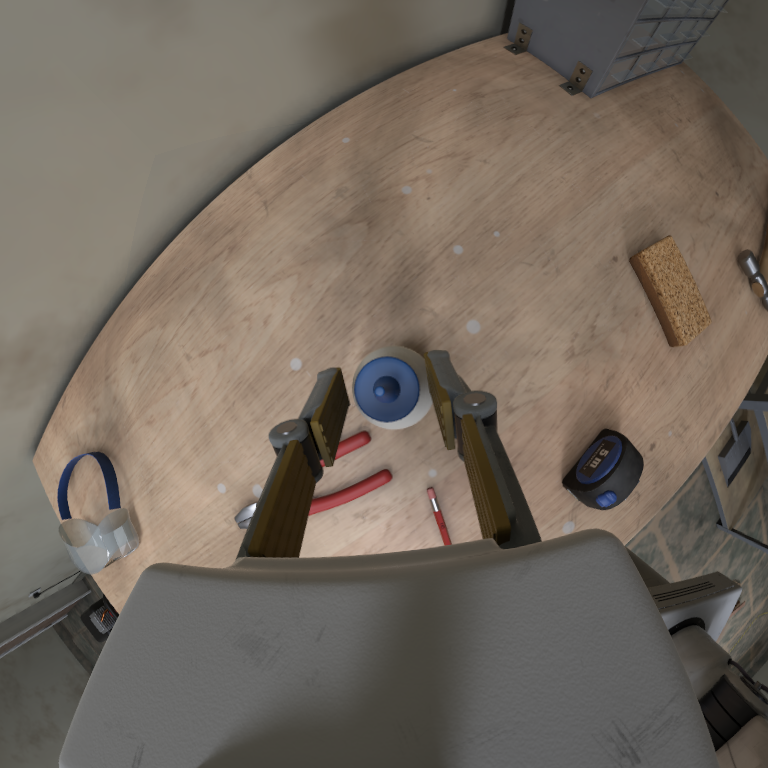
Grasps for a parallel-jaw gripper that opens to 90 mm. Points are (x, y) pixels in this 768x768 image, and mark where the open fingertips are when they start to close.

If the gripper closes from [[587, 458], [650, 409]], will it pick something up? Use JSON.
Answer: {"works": false, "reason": "slips"}

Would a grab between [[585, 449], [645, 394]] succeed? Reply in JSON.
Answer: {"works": false, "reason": "slips"}

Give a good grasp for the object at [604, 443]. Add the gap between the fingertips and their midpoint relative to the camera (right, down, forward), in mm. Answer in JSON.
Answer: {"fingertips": [[584, 509], [625, 429]], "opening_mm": 82, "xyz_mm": [201, 78, 254]}

